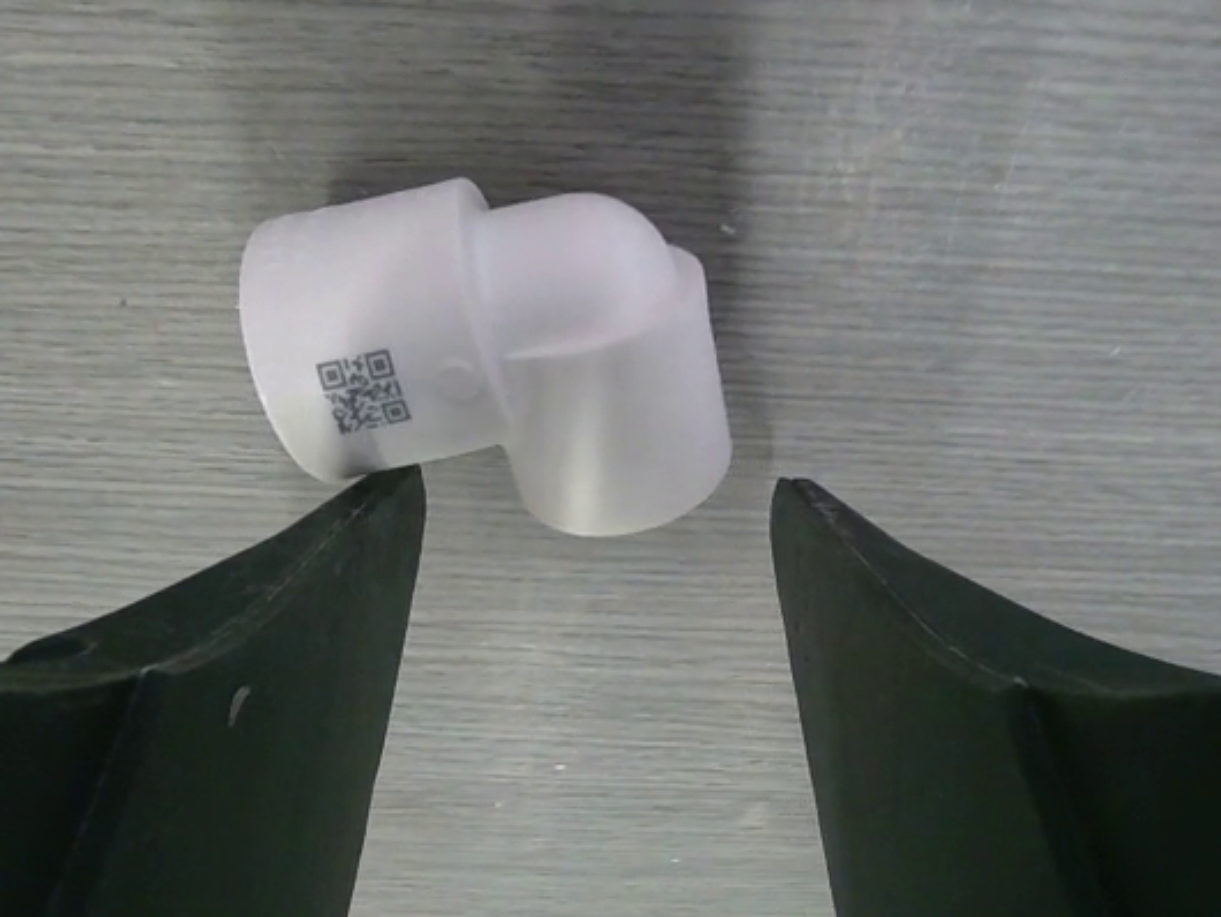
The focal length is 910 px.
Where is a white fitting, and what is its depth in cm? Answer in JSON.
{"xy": [425, 323], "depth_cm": 11.0}
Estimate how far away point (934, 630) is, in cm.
8.3
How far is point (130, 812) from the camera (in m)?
0.062
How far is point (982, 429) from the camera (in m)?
0.156
